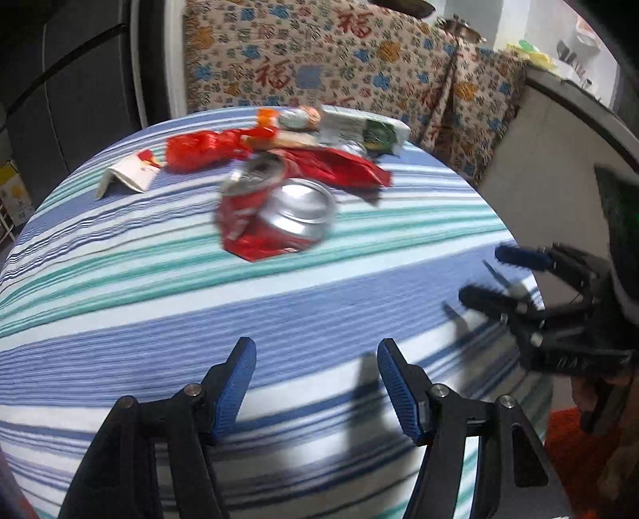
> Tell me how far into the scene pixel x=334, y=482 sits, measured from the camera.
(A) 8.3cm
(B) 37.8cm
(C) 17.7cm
(A)
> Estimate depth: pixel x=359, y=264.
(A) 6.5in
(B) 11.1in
(A)
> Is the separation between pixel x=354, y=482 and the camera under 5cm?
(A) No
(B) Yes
(A)
